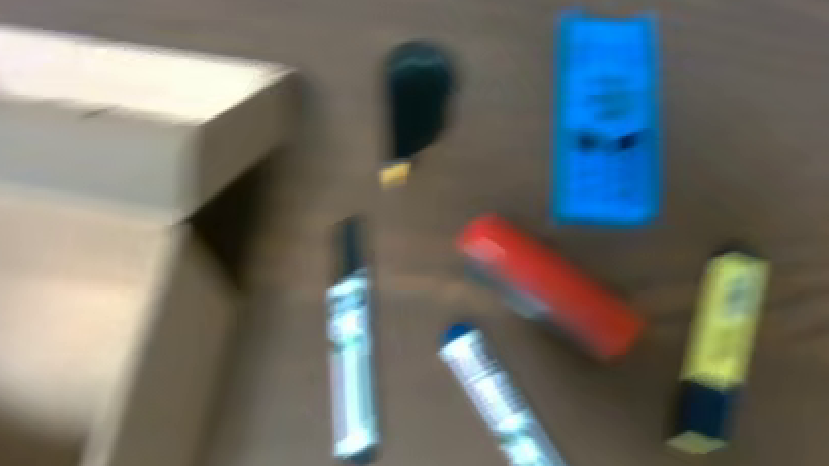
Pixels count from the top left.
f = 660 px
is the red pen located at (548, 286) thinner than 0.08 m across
yes

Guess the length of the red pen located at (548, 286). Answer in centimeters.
10.7

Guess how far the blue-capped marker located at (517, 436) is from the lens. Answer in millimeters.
338

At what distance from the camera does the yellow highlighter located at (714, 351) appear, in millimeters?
348

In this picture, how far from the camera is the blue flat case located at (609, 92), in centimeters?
38.4

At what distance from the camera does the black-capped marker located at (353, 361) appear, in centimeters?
34.9

